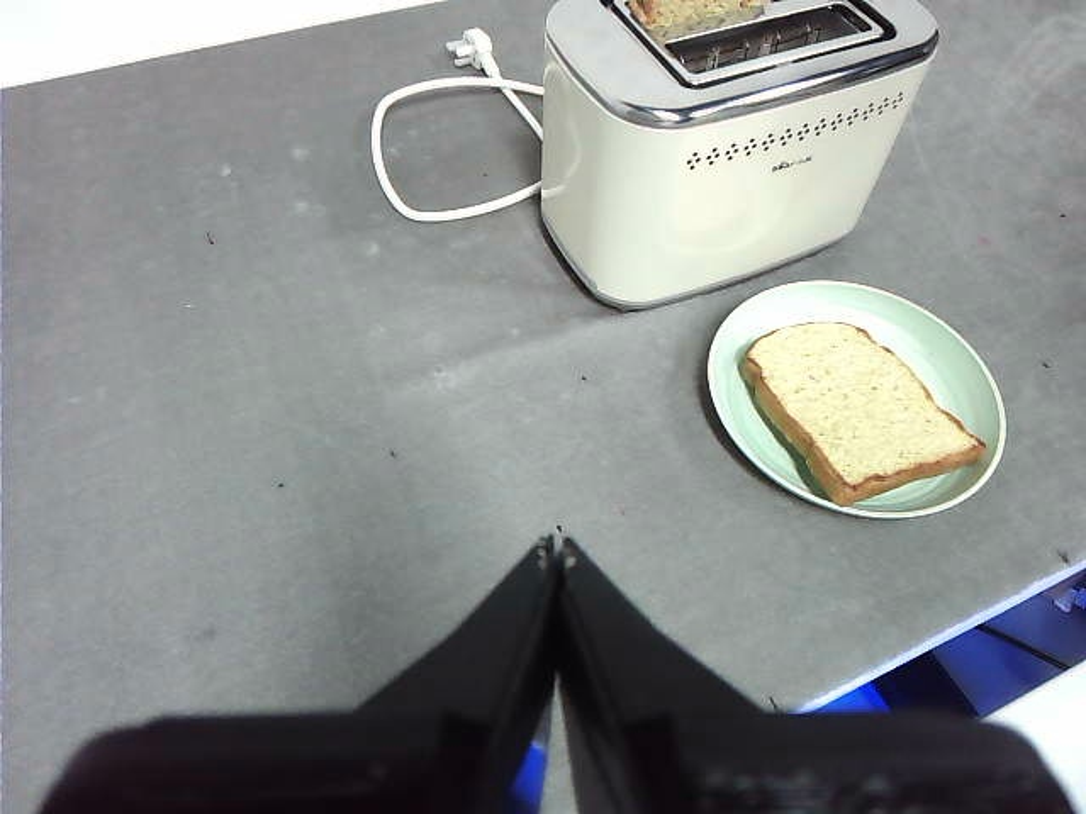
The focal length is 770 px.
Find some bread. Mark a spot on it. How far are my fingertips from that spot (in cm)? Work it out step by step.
Where the fingertips would meet: at (555, 562), depth: about 13.3 cm
Bread: at (869, 431), depth: about 50.1 cm
Forward = object depth - fingertip depth = 50.1 - 13.3 = 36.8 cm
Right of the fingertips: about 20.4 cm
Down from the fingertips: about -1.1 cm
Straight-line distance = sqrt(forward^2 + right^2 + down^2) = sqrt(36.8^2 + 20.4^2 + (-1.1)^2) = 42.1 cm
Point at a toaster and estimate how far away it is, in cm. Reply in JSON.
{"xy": [710, 156], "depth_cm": 47.2}
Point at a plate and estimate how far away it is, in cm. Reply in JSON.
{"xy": [929, 346], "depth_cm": 56.2}
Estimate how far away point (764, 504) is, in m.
0.503
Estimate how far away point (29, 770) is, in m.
0.401
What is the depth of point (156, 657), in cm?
43.7
